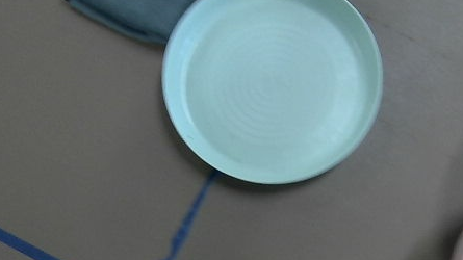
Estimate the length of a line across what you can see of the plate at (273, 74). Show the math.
Real size ≈ 18.9 cm
Edge pixels: (162, 78), (382, 78)
Apparent size = 382 - 162 = 220 px
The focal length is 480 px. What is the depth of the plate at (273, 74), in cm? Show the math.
Depth = focal length · real size / apparent size = 480 · 18.9 / 220 = 41.2 cm
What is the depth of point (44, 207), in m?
0.41
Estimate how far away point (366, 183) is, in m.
0.42
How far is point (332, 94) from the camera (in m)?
0.42
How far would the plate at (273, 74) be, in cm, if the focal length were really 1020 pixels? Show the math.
Depth = focal length · real size / apparent size = 1020 · 18.9 / 220 = 87.6 cm
